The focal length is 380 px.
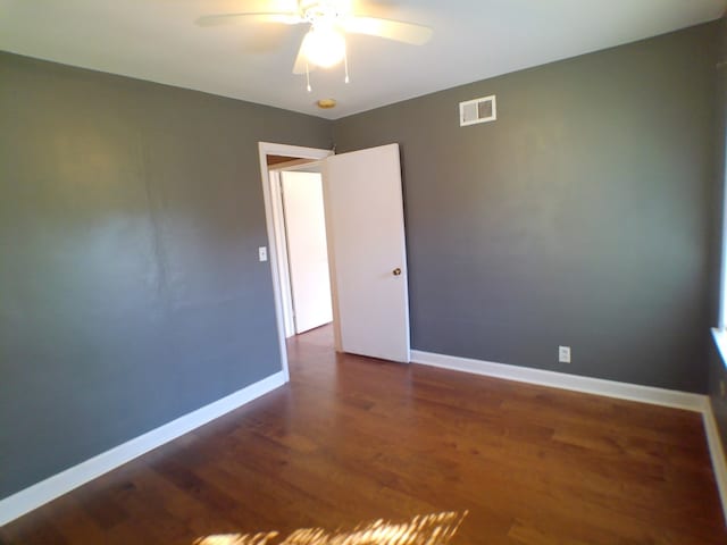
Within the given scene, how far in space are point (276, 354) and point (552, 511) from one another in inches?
89.7

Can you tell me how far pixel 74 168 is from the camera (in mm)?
2166

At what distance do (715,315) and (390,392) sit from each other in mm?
2134

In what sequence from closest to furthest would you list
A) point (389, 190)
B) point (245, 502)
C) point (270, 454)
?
point (245, 502) < point (270, 454) < point (389, 190)

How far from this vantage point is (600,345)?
2738 mm

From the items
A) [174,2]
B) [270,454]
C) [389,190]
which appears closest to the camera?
[174,2]

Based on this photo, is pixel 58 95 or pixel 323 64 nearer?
pixel 323 64

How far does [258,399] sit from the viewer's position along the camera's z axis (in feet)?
10.2

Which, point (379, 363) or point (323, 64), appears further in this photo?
point (379, 363)

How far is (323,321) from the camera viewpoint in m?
5.34

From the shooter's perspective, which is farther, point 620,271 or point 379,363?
point 379,363

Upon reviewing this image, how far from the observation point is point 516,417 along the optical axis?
258cm

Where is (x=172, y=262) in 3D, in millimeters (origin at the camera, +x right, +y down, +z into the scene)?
(-1294, -65, 2596)

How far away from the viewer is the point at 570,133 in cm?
265

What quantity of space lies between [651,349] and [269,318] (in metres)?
2.80

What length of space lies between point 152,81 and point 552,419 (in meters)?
3.40

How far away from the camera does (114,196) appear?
2326 mm

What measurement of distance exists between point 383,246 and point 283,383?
1508 mm

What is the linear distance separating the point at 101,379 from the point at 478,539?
2216 mm

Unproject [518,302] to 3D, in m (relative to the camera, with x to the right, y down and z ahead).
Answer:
(1.22, 0.24, 3.02)

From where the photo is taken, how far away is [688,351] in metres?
2.45

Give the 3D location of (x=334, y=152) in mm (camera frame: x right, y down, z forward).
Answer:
(-289, -1197, 3836)

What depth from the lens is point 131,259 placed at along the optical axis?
240 centimetres
